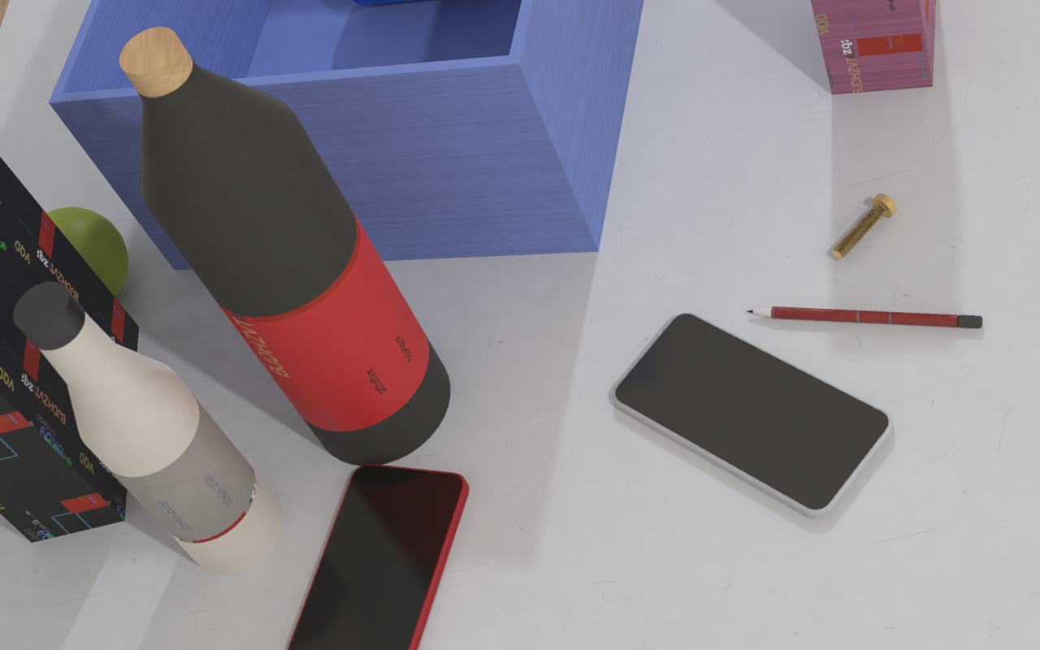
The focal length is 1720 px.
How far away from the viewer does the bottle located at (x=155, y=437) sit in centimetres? It's about 90.0 centimeters away.
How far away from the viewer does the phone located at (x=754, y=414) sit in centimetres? It's about 95.4 centimeters away.
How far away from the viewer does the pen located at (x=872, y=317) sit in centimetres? It's about 97.0 centimeters away.
